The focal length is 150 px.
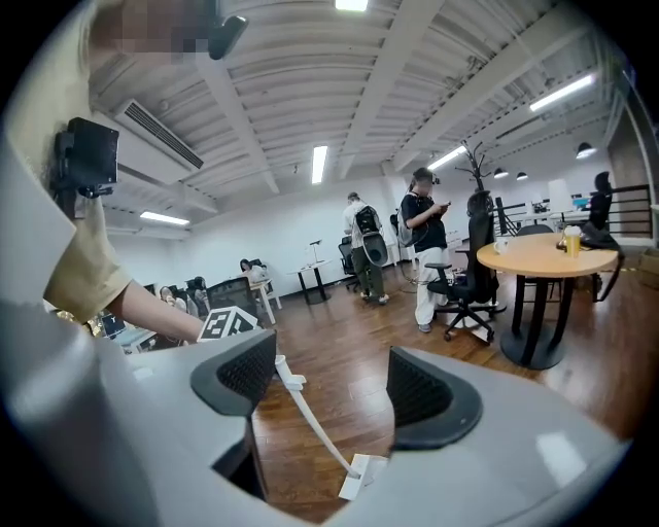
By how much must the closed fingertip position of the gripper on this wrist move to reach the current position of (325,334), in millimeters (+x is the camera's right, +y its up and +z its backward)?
(-47, -880, -1689)

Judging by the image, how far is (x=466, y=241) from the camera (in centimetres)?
416.7

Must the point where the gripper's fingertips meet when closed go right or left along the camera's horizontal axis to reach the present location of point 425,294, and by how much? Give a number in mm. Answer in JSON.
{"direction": "right", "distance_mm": 948}

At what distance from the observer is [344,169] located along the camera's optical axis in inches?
129.27

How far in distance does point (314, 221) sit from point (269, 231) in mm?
1126

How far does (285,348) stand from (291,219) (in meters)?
2.854

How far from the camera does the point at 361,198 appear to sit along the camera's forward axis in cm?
384.4

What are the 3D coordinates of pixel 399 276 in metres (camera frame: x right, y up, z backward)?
(1.512, -0.400, -3.240)

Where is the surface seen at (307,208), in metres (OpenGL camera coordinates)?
(-0.560, 1.219, -3.673)

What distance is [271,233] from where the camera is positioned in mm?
3598

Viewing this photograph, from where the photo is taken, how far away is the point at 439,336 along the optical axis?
1.162 meters

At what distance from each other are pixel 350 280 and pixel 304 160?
2.985 metres

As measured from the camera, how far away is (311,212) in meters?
3.692

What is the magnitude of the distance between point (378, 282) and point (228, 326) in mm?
2124

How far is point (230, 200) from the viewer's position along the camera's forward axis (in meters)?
3.378

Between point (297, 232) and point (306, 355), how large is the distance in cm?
282.9

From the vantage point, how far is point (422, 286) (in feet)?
4.525

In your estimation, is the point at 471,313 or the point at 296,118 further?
the point at 296,118

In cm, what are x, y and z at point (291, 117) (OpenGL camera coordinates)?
(-53.7, 196.9, -170.2)

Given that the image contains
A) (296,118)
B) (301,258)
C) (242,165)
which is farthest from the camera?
(301,258)

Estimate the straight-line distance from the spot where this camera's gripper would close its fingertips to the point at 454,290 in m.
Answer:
1.425

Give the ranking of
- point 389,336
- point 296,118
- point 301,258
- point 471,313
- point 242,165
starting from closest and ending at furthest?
point 471,313, point 389,336, point 296,118, point 242,165, point 301,258

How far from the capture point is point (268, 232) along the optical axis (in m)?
3.586

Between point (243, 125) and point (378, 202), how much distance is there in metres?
3.459

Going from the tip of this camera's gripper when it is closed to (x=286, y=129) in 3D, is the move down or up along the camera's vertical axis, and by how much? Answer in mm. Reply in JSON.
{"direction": "up", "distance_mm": 1998}

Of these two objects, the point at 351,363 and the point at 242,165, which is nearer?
the point at 351,363

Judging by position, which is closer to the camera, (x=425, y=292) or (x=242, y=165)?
(x=425, y=292)
